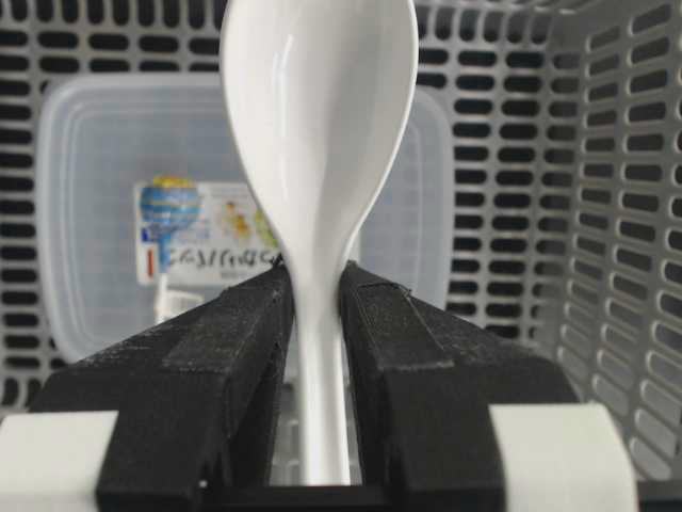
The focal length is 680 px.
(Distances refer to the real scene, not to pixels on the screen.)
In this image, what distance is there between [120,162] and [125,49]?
108mm

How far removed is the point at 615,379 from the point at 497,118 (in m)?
0.174

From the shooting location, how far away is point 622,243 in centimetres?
37.8

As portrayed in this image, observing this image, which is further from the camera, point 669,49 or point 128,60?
point 128,60

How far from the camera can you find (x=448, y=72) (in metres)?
0.426

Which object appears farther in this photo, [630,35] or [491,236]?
[491,236]

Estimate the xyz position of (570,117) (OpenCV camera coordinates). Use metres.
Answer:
(0.153, -0.085, 0.428)

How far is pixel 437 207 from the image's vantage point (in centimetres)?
36.0

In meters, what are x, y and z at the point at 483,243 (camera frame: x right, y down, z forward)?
(0.102, -0.005, 0.445)

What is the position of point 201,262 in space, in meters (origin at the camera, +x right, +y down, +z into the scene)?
(-0.067, 0.006, 0.359)

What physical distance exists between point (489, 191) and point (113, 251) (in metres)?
0.236

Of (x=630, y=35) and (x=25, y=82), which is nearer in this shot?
(x=630, y=35)

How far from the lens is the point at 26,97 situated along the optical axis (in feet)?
1.372

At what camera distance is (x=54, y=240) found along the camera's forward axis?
348mm

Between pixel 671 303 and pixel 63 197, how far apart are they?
32.2 centimetres

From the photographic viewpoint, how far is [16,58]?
41.6 centimetres

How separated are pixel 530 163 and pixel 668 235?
116 mm

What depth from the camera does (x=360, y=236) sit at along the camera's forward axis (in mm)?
362

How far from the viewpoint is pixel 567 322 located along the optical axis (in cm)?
43.5

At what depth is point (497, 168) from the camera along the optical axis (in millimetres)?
438

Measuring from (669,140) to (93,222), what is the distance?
297 mm
